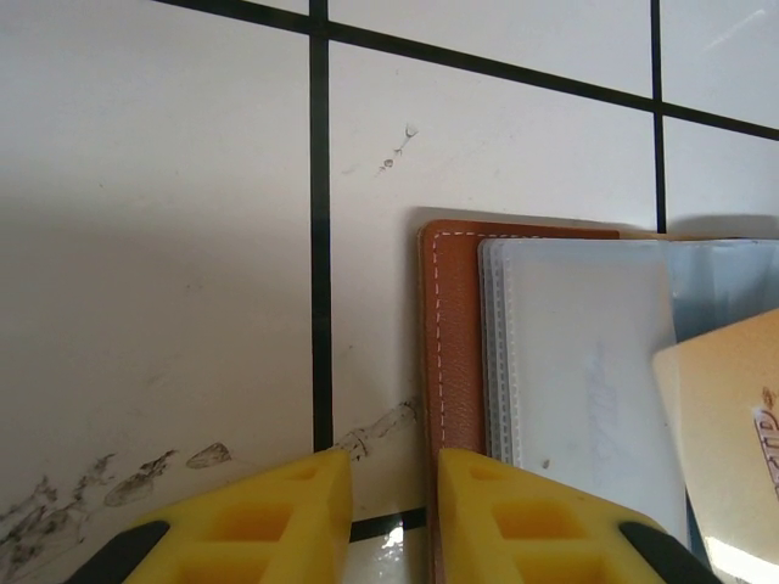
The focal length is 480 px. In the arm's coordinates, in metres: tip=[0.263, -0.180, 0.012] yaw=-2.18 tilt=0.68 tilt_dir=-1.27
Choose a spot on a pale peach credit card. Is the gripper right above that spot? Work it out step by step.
Pale peach credit card: pixel (718, 380)
Spot straight below the gripper: (384, 463)
Gap right in the image ≈ 0.080 m
Gap up in the image ≈ 0.014 m
Image right, in the arm's axes = (cos(yaw), sin(yaw)) = (cos(-2.18), sin(-2.18)) = (-0.572, -0.820)
Image up, in the arm's axes = (-sin(yaw), cos(yaw)) = (0.820, -0.572)
Move = gap right * image right + gap up * image up = 0.080 * (-0.572, -0.820) + 0.014 * (0.820, -0.572) = (-0.034, -0.074) m
Target = tip + move = (0.263, -0.180) + (-0.034, -0.074) = (0.229, -0.254) m
Length of the move = sqrt((-0.034)^2 + (-0.074)^2) = 0.081 m
Lined up (within 0.02 m)? 0.081 >= 0.02, so no
